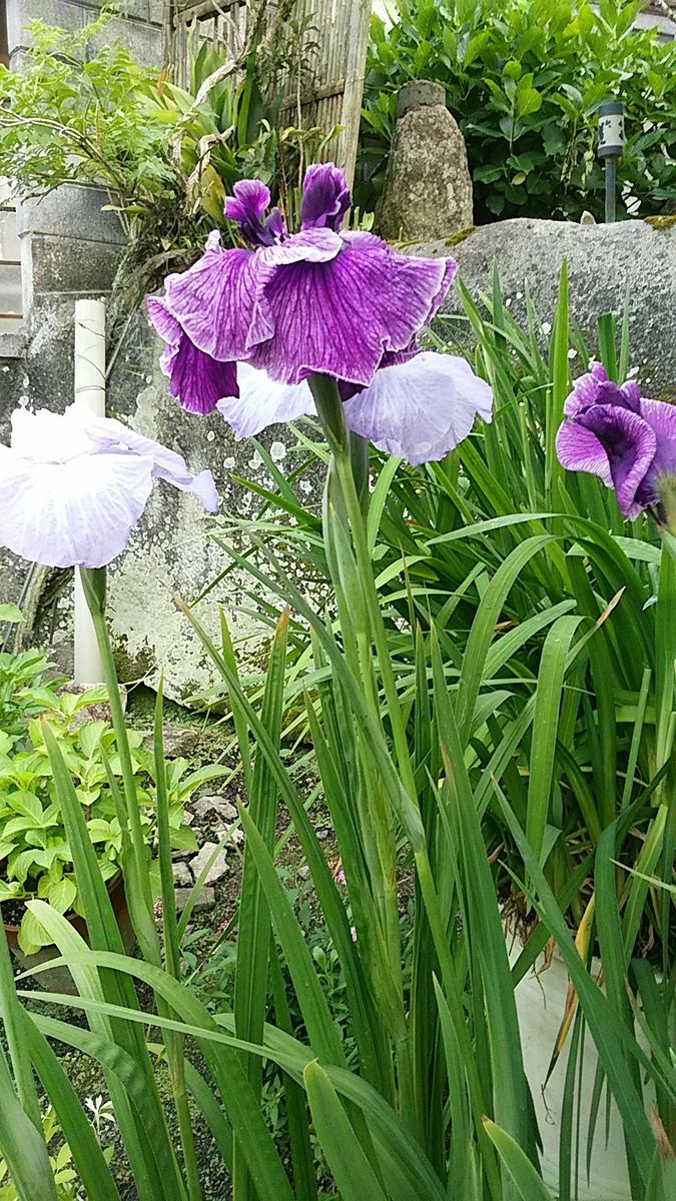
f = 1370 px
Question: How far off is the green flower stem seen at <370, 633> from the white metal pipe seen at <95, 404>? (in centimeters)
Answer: Approx. 148.1 cm

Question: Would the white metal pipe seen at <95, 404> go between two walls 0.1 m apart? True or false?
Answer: True

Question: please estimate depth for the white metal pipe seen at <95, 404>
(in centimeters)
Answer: Approx. 219.2 cm

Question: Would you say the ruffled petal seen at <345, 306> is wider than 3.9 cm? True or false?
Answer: True

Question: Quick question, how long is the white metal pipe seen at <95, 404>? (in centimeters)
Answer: Approx. 60.7 cm

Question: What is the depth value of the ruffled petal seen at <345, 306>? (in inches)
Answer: Approx. 29.6 in

